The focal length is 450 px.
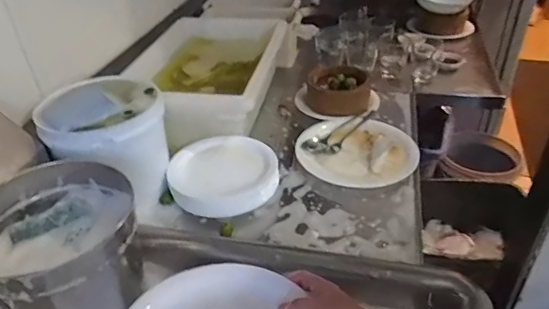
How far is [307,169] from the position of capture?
0.81 meters

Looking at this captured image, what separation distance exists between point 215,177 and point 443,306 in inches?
15.52

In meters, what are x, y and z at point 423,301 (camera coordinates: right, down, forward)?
(0.205, 0.202, 0.618)

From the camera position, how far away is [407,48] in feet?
3.79

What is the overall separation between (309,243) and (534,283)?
509 mm

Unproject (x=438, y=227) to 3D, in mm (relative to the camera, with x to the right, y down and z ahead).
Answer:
(487, 218, 1334)

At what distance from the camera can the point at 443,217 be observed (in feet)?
4.38

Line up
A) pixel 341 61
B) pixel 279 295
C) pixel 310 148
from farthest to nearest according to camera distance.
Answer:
pixel 341 61 > pixel 310 148 > pixel 279 295

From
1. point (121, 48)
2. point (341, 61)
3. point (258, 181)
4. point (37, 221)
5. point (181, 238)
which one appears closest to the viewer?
point (37, 221)

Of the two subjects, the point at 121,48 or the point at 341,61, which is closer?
the point at 121,48

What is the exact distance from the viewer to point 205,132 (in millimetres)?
835

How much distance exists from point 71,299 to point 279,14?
3.135 ft

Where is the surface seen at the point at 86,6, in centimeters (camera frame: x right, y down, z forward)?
(-42.8, -33.5, 101.4)

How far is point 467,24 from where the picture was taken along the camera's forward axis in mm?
1279

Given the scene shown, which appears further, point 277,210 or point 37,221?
point 277,210

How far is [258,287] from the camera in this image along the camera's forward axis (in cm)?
54.6

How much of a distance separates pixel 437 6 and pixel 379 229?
0.85 meters

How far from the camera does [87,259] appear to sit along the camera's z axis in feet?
1.65

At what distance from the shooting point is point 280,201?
771 millimetres

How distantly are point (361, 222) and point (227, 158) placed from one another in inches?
9.80

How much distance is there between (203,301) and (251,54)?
707mm

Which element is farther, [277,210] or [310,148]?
[310,148]

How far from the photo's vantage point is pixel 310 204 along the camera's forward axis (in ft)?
2.51
